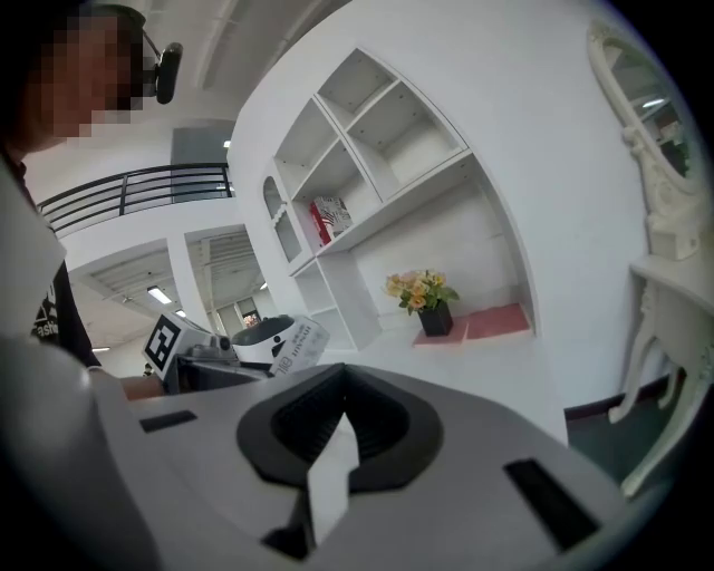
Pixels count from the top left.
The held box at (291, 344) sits 13.6 centimeters from the camera.
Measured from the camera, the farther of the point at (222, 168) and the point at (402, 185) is the point at (222, 168).
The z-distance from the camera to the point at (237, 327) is 588.2 centimeters.
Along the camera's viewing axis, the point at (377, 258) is 84.5 centimeters out.
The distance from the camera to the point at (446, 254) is 62.3 centimeters.
